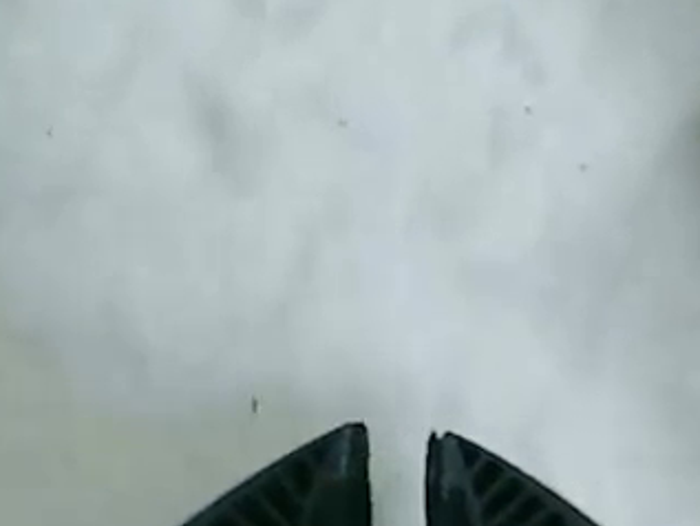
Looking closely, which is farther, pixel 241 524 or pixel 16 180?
pixel 16 180

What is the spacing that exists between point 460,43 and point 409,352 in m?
0.046

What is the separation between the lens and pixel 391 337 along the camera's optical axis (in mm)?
141

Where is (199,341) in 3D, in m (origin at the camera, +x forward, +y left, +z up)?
(0.143, 0.021, -0.011)

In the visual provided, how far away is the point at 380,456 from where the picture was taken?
0.139 meters

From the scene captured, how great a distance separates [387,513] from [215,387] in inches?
1.18

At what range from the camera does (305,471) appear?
0.121 m

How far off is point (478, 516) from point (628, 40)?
7.5cm

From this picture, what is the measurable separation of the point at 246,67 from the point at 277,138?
11 mm

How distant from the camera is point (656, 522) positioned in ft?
0.444

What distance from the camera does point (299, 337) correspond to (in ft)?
0.467

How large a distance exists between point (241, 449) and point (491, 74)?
0.065 m

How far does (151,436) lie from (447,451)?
0.147 ft

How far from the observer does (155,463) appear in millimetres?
141

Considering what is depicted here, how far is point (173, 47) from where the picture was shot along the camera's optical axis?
150 mm

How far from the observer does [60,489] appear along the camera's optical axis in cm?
14.2

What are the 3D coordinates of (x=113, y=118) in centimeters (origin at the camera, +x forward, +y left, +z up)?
(14.9, 3.4, 2.1)

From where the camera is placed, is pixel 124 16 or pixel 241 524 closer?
pixel 241 524

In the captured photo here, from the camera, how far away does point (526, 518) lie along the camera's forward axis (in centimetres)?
11.0

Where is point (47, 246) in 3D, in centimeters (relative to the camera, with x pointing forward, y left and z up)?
(14.7, 4.3, 0.2)
